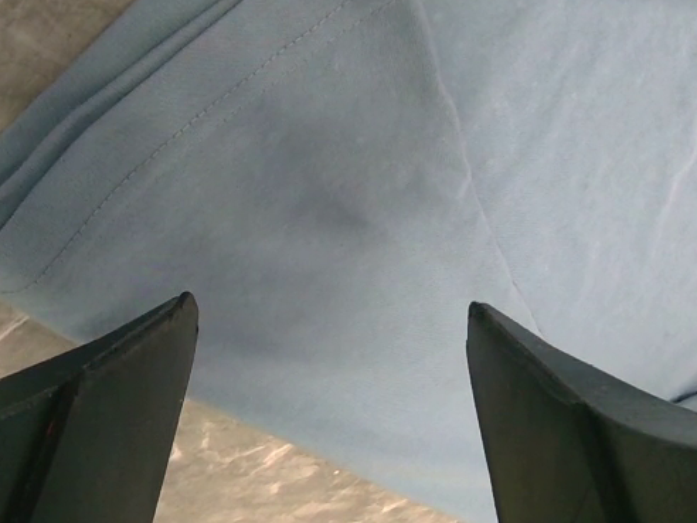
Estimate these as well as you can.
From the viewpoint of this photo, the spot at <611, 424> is 7.1 centimeters away.
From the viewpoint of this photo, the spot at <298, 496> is 28.5 centimeters away.
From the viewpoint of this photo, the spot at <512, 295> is 27.8 centimeters away.
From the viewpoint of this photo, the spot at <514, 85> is 20.5 centimeters away.
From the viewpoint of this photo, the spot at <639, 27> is 21.9 centimeters away.
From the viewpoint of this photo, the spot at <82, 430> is 9.0 centimeters away.
